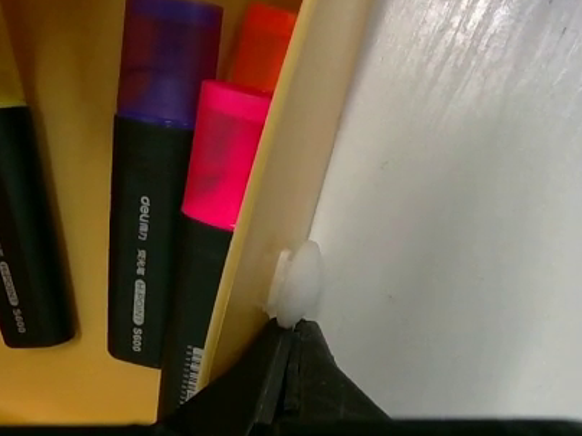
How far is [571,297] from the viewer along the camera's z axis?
148 millimetres

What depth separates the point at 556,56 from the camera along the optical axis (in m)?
0.14

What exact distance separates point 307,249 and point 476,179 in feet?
0.16

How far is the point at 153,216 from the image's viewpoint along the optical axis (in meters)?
0.16

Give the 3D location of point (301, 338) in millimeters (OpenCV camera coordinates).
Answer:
(3, 27, 125)

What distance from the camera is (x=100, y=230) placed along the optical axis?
181mm

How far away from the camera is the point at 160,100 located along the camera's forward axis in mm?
152

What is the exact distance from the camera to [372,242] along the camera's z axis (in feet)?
0.53

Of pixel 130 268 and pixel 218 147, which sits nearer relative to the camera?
pixel 218 147

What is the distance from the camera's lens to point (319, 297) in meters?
0.16

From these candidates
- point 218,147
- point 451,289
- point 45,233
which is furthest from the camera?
point 45,233

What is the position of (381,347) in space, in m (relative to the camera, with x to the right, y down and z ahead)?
(0.027, 0.038, 0.164)

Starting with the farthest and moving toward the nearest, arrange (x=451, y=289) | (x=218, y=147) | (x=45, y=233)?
1. (x=45, y=233)
2. (x=451, y=289)
3. (x=218, y=147)

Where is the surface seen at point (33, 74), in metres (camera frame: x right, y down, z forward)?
(-0.078, -0.044, 0.179)

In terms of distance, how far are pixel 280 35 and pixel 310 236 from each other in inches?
2.19

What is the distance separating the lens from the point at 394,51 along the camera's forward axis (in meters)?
0.15

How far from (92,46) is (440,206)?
11.1 centimetres

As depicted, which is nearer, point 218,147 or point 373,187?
point 218,147

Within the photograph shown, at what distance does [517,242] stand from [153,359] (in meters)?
0.11

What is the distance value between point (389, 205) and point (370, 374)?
0.05 metres

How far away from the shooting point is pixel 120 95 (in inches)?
6.22

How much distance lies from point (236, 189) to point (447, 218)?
0.06 m

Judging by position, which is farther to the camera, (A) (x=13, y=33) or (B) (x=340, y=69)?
(A) (x=13, y=33)
